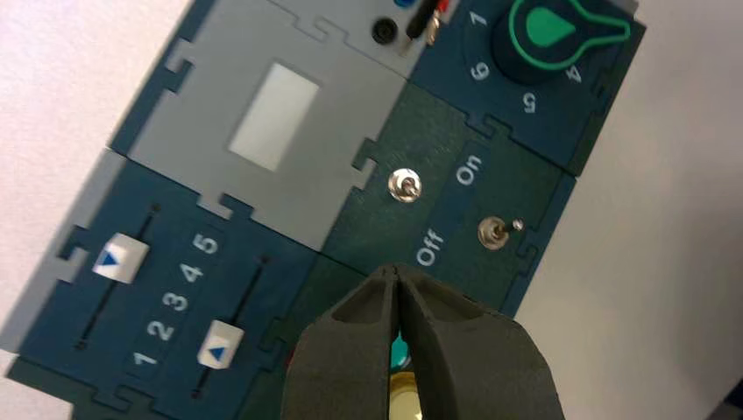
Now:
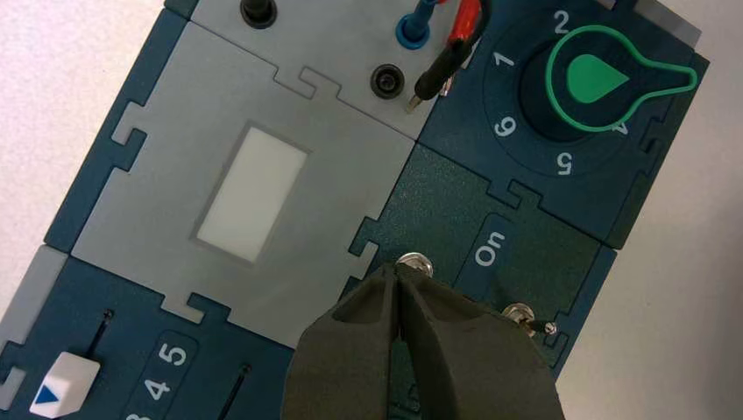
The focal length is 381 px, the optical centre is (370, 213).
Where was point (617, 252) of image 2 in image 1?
[576, 179]
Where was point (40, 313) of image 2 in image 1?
[101, 204]
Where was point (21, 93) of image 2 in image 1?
[97, 30]
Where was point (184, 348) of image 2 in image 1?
[215, 239]
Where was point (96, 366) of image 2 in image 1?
[145, 246]
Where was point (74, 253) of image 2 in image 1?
[130, 156]
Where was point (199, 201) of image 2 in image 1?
[232, 119]
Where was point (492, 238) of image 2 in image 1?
[471, 161]
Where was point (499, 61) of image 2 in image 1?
[475, 20]
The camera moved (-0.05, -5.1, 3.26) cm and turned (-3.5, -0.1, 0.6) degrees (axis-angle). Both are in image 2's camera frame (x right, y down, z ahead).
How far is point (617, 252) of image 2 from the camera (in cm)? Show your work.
In image 1: (576, 179)
Lens distortion: small
Without the rotation = (576, 179) rotated by (3.5, 0.1, -0.6) degrees = (578, 153)
Disparity in y = 153 - 252 = -99 px
Pixels from centre = 153 - 213 = -60 px
Depth = (focal length × move down - pixels from centre × move ahead) / disparity = (381 × (-5.1) - (-60) × 3.26) / (-99) = (-1943.1 - (-195.6)) / (-99) = -1747.5 / (-99) = 17.7 cm
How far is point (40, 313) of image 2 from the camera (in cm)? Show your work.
In image 1: (101, 204)
Lens distortion: small
Without the rotation = (101, 204) rotated by (3.5, 0.1, -0.6) degrees = (101, 184)
Disparity in y = 184 - 313 = -129 px
Pixels from centre = 184 - 213 = -29 px
Depth = (focal length × move down - pixels from centre × move ahead) / disparity = (381 × (-5.1) - (-29) × 3.26) / (-129) = (-1943.1 - (-94.54)) / (-129) = -1848.56 / (-129) = 14.3 cm
